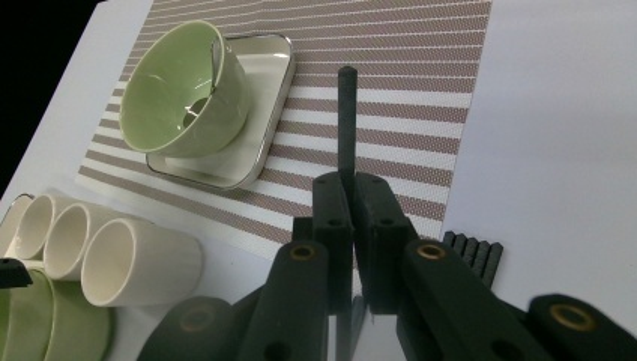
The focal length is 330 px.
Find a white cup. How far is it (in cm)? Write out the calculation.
Pixel: (141, 265)
Edges: (141, 221), (141, 304)
Span in pixels = 304 - 221 = 83 px
True span: about 6.2 cm
Depth = focal length * true span / span in pixels = 330 * 6.2 / 83 = 24.7 cm
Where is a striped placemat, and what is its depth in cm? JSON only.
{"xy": [410, 41], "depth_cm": 25.5}
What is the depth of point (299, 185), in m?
0.262
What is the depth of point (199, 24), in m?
0.277
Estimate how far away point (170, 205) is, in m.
0.324
